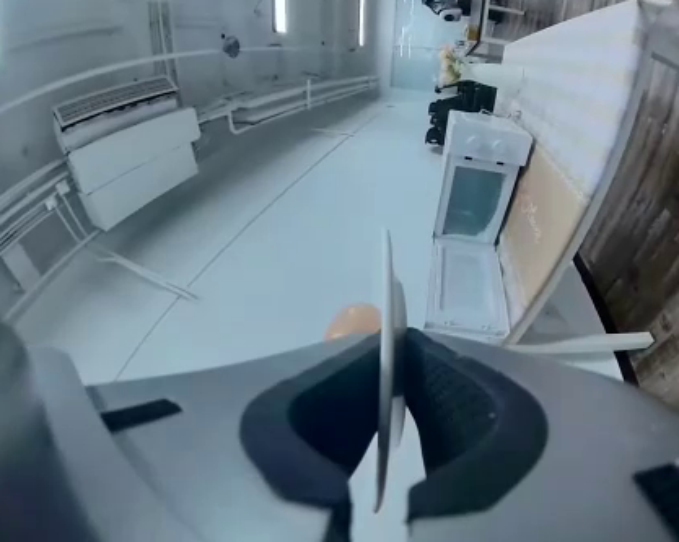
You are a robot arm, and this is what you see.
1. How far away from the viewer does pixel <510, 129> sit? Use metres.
~0.50 metres
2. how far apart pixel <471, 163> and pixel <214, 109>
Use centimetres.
~209 centimetres
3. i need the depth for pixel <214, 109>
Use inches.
~68 inches
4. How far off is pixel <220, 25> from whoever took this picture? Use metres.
~1.90 metres
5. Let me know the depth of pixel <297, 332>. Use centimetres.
~101 centimetres
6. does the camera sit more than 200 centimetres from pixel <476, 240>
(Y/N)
N
